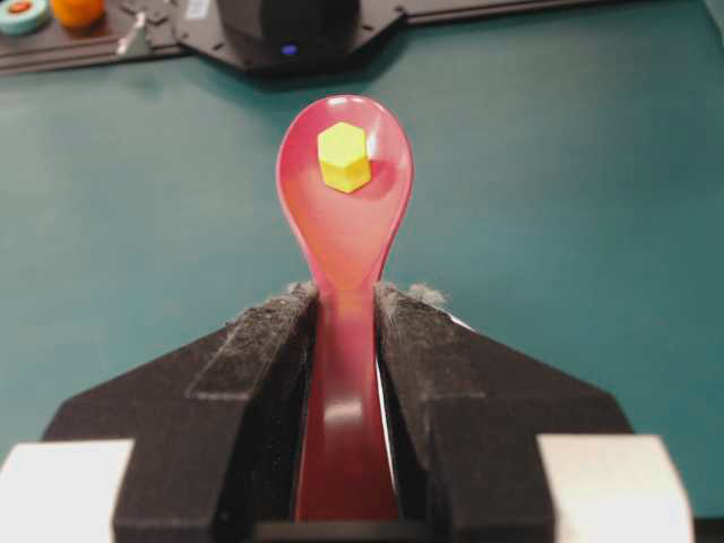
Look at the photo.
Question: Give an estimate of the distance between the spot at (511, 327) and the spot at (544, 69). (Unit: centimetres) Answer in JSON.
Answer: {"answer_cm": 29.4}

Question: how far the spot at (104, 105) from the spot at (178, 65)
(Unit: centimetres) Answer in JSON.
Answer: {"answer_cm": 8.3}

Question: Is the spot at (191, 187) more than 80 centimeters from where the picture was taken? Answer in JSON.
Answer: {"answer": false}

